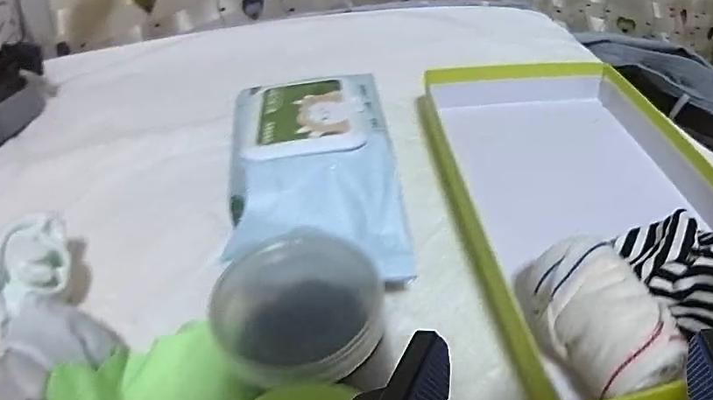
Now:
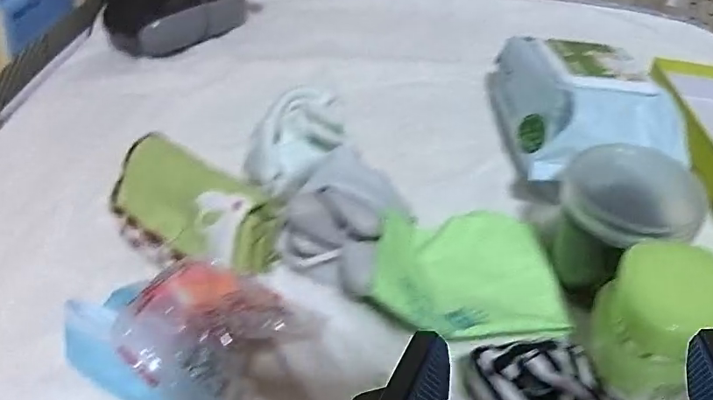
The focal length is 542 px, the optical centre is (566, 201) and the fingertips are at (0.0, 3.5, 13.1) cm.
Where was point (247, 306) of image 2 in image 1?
out of view
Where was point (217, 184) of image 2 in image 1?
out of view
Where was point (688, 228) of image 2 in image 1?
[349, 349]
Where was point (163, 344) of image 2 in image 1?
out of view
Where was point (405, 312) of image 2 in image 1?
out of view
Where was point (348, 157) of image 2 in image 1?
[39, 304]
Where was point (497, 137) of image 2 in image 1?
[226, 217]
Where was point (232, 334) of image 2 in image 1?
out of view
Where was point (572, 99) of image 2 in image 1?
[246, 180]
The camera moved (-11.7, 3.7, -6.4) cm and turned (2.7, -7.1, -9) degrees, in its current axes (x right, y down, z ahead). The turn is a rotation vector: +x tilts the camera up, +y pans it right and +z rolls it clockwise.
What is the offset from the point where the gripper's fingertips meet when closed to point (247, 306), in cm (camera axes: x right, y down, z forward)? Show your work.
Match in image 1: out of view, so can't triangulate
Depth by eye ≈ 16.8 cm
Right of the camera ≈ -11.5 cm
Down from the camera ≈ 3.8 cm
Offset = (right, down, depth) - fingertips = (-11.5, 3.8, 16.8) - (0.0, 3.5, 13.1) = (-11.5, 0.3, 3.7) cm
Between the fingers? no
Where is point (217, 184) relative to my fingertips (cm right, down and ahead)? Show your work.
Match in image 1: out of view, so can't triangulate
Depth by eye ≈ 19.9 cm
Right of the camera ≈ -15.1 cm
Down from the camera ≈ -0.8 cm
Offset = (right, down, depth) - fingertips = (-15.1, -0.8, 19.9) - (0.0, 3.5, 13.1) = (-15.1, -4.3, 6.8) cm
Between the fingers? no
